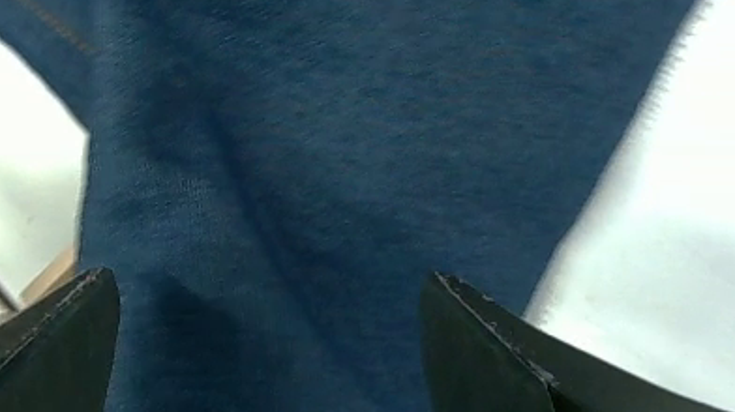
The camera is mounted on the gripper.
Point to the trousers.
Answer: [383, 73]
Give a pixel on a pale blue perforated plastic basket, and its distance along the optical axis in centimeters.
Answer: can't see any pale blue perforated plastic basket
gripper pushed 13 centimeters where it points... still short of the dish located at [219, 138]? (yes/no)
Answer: not in frame
